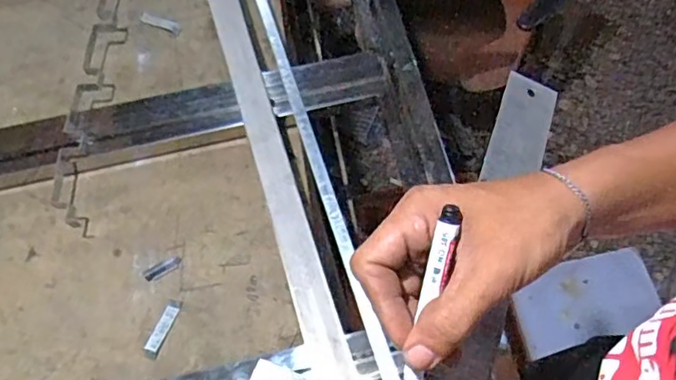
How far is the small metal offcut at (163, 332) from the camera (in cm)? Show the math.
Edge pixels: (177, 302), (148, 356)
Actual size ≈ 7.1 cm
Apparent size = √((177 − 148)² + (356 − 302)²) = 61 px
Focal length ≈ 590 px
Depth = focal length × actual size ÷ apparent size = 590 × 7.1 ÷ 61 = 68.7 cm
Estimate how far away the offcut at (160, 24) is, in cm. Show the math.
Edge pixels: (140, 15), (180, 31)
Actual size ≈ 6.6 cm
Apparent size = √((180 − 140)² + (31 − 15)²) = 43 px
Depth = focal length × actual size ÷ apparent size = 590 × 6.6 ÷ 43 = 90.6 cm
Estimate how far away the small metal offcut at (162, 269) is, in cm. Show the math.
Edge pixels: (144, 279), (181, 258)
Actual size ≈ 5.1 cm
Apparent size = √((181 − 144)² + (279 − 258)²) = 43 px
Depth = focal length × actual size ÷ apparent size = 590 × 5.1 ÷ 43 = 70.0 cm
